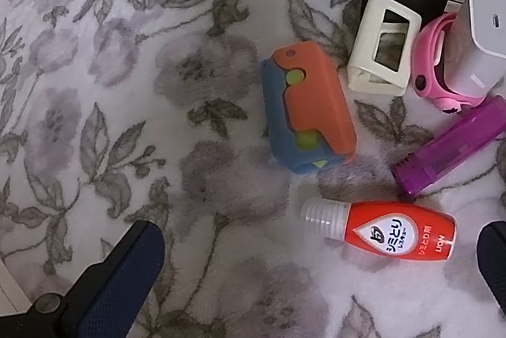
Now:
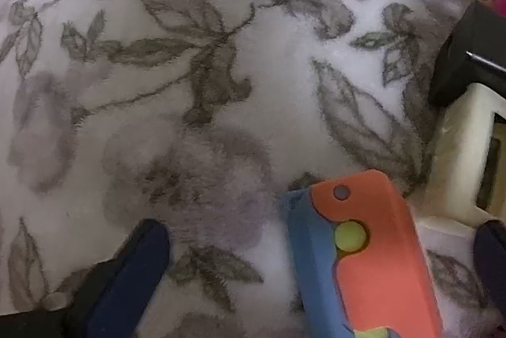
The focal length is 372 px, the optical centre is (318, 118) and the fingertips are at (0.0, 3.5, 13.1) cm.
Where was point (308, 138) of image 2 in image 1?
[281, 37]
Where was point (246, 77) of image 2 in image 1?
[245, 8]
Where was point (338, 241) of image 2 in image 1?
[287, 79]
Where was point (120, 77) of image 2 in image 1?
[168, 15]
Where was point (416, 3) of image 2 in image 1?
out of view
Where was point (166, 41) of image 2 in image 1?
out of view
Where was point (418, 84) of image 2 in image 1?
[354, 5]
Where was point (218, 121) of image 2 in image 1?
[228, 32]
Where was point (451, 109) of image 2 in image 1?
[364, 12]
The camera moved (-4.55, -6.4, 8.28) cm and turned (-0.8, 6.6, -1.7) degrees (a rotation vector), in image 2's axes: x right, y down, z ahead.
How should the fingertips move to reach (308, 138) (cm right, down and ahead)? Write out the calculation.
Same point in image 1: (281, 37)
Lens distortion: small
Without the rotation = (281, 37) rotated by (0.8, -6.6, 1.7) degrees = (239, 28)
Disparity in y = 28 − 138 = -110 px
Pixels from centre = 28 − 118 = -90 px
Depth = (focal length × move down − pixels from centre × move ahead) ÷ disparity = (372 × (-6.4) − (-90) × 8.28) ÷ (-110) = (-2380.8 − (-745.2)) ÷ (-110) = -1635.6 ÷ (-110) = 14.9 cm
Right of the camera = (x − centre x) × depth ÷ focal length = (308 − 318) × 14.9 ÷ 372 = -0.4 cm
Down from the camera = (y − centre y) × depth ÷ focal length = (138 − 118) × 14.9 ÷ 372 = 0.8 cm
From the fingertips = (right, down, depth) − fingertips = (-0.4, 0.8, 14.9) − (0.0, 3.5, 13.1) = (-0.4, -2.7, 1.8) cm
Would closing now pinch that exact spot? no
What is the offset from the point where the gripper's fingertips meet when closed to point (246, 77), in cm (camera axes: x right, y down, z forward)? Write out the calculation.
Same point in image 1: (245, 8)
Lens distortion: too large to triangulate
Depth ≈ 15.5 cm
Right of the camera = (x − centre x) × depth ÷ focal length = (246 − 318) × 15.5 ÷ 372 = -3.0 cm
Down from the camera = (y − centre y) × depth ÷ focal length = (77 − 118) × 15.5 ÷ 372 = -1.7 cm
From the fingertips = (right, down, depth) − fingertips = (-3.0, -1.7, 15.5) − (0.0, 3.5, 13.1) = (-3.0, -5.2, 2.4) cm
Would closing now pinch that exact spot? no
